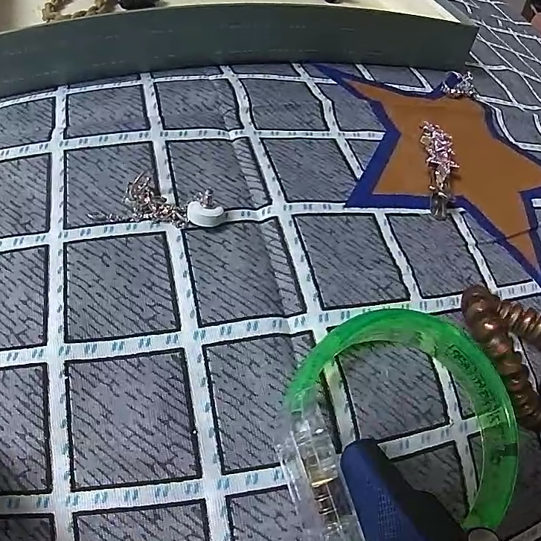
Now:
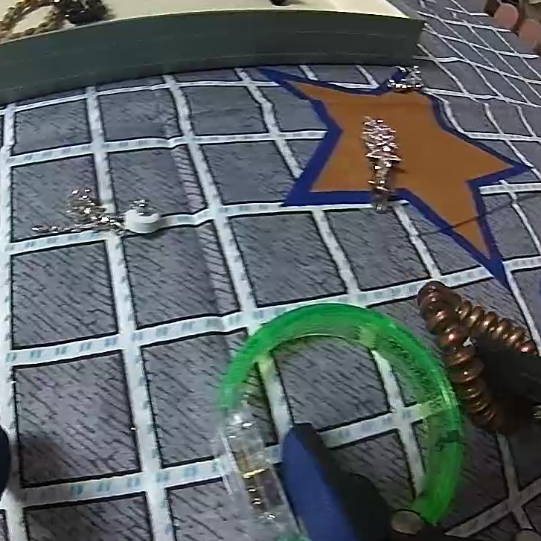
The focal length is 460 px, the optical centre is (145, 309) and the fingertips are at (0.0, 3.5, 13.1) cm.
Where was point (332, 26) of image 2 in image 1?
[387, 26]
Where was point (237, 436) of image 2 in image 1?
[308, 443]
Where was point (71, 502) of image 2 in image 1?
[125, 508]
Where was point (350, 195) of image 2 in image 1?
[410, 199]
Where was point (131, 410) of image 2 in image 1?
[192, 412]
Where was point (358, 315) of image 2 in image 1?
[421, 321]
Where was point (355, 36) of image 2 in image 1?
[409, 38]
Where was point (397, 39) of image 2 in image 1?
[449, 44]
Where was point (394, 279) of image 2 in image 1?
[453, 288]
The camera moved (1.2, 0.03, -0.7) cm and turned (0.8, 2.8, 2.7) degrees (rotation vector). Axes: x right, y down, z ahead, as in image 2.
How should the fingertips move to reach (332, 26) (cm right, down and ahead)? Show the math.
Match in image 1: (387, 26)
Lens distortion: too large to triangulate
Depth by eye ≈ 19.7 cm
Right of the camera ≈ 10.0 cm
Down from the camera ≈ -15.1 cm
From the fingertips = (right, down, depth) - fingertips = (10.0, -15.1, 19.7) - (0.0, 3.5, 13.1) = (10.0, -18.6, 6.6) cm
Between the fingers? no
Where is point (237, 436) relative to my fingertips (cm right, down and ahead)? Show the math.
Match in image 1: (308, 443)
Lens distortion: too large to triangulate
Depth by eye ≈ 11.5 cm
Right of the camera ≈ 2.4 cm
Down from the camera ≈ 3.3 cm
From the fingertips = (right, down, depth) - fingertips = (2.4, 3.3, 11.5) - (0.0, 3.5, 13.1) = (2.4, -0.2, -1.6) cm
Between the fingers? maybe
